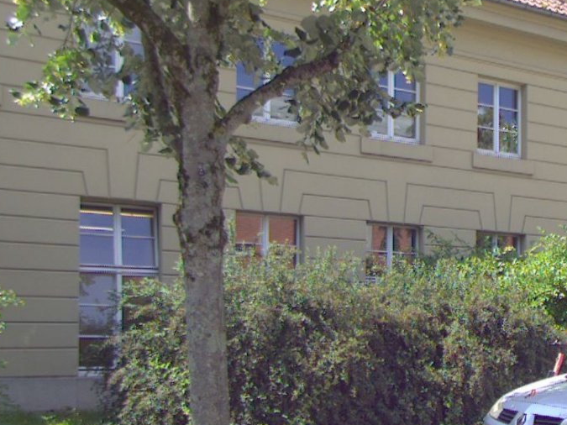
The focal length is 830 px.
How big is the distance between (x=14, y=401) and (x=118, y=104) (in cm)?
744

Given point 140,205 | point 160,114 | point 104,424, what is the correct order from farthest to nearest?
point 140,205 → point 104,424 → point 160,114

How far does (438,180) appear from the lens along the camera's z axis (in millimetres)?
16751

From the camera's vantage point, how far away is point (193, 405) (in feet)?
17.5

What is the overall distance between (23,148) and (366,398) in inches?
281

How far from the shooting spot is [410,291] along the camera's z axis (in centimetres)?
1094

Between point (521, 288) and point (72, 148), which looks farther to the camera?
point (72, 148)

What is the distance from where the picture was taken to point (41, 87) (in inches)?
270

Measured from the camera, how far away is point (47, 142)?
14.1 metres

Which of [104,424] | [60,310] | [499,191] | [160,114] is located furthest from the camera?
[499,191]

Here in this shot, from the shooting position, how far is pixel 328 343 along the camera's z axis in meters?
9.32

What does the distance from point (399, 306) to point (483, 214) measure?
723 centimetres

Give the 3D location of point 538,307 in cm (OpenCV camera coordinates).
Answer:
(340, 120, 1069)

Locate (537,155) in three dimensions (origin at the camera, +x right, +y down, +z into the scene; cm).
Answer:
(553, -123, 1778)

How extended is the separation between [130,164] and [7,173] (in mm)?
1842

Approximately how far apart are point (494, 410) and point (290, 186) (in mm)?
9376

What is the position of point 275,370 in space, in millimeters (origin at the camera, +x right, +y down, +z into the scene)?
(-93, 1710, 9337)

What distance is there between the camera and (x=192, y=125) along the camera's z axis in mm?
5443

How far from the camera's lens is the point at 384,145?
16.3 meters

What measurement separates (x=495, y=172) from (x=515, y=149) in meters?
0.91

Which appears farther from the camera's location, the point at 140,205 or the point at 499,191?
the point at 499,191

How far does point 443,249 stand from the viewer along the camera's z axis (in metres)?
13.8

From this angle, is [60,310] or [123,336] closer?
[123,336]
